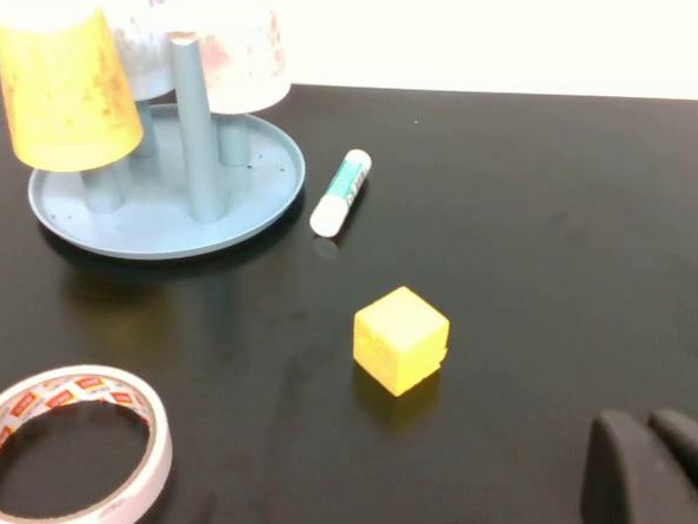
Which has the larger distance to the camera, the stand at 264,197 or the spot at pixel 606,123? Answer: It would be the spot at pixel 606,123.
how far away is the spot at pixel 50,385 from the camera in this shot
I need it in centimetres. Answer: Around 37.9 centimetres.
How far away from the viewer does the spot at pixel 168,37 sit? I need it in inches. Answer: About 18.4 inches.
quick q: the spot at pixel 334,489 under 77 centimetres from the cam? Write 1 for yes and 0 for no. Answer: 1
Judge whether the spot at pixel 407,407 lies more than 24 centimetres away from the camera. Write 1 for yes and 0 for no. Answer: 1
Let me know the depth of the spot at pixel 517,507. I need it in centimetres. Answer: Its depth is about 35.3 centimetres.
